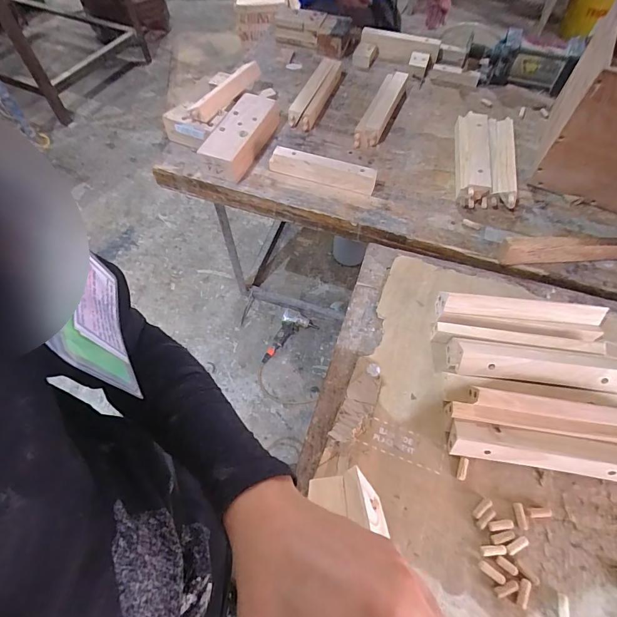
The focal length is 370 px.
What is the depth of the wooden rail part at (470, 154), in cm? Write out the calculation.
Opposite edges: (470, 111), (473, 208)
Actual span: about 21.5 cm
Span in the image = sqrt((473 - 470)^2 + (208 - 111)^2) = 97 px
Distance = focal length * actual span / span in the image = 370 * 21.5 / 97 = 82.0 cm
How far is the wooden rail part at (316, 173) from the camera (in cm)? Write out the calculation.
Opposite edges: (270, 157), (375, 184)
Actual span: about 23.0 cm
Span in the image = sqrt((375 - 270)^2 + (184 - 157)^2) = 108 px
Distance = focal length * actual span / span in the image = 370 * 23.0 / 108 = 78.8 cm
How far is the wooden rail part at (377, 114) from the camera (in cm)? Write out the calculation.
Opposite edges: (400, 71), (360, 148)
Actual span: about 21.0 cm
Span in the image = sqrt((400 - 360)^2 + (148 - 71)^2) = 87 px
Distance = focal length * actual span / span in the image = 370 * 21.0 / 87 = 89.3 cm
